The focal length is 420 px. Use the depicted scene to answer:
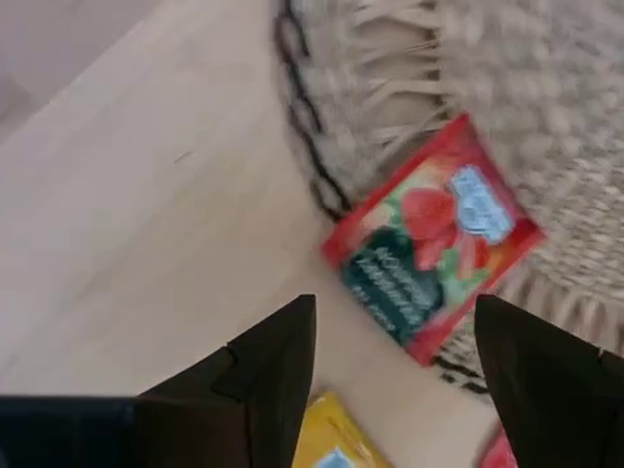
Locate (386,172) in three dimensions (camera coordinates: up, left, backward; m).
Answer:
(0.022, -0.027, -0.152)

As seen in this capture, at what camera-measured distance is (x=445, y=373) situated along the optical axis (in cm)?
16.7

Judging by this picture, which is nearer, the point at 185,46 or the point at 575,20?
the point at 185,46

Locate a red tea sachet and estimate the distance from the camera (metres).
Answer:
(433, 250), 0.152 metres

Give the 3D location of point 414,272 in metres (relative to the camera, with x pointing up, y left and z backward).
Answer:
(-0.014, -0.037, -0.152)

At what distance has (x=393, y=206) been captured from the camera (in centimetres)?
14.9

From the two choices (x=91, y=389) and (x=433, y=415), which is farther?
(x=433, y=415)

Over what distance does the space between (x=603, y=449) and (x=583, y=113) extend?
0.165 metres

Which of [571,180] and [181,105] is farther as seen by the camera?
[571,180]

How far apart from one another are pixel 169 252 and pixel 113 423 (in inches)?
4.29

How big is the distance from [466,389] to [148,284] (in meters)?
0.130

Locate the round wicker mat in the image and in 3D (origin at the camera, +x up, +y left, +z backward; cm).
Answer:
(599, 117), at (5.1, -12.7, -17.5)

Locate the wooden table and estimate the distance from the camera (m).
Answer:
(94,235), 0.135 m

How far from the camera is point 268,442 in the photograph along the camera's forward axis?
0.249 ft

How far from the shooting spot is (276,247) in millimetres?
149

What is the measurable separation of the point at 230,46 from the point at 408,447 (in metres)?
0.165

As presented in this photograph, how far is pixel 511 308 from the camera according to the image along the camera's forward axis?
88 millimetres

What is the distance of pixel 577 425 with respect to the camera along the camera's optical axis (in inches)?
2.27

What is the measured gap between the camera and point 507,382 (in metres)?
0.078

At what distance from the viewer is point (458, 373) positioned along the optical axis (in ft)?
0.551
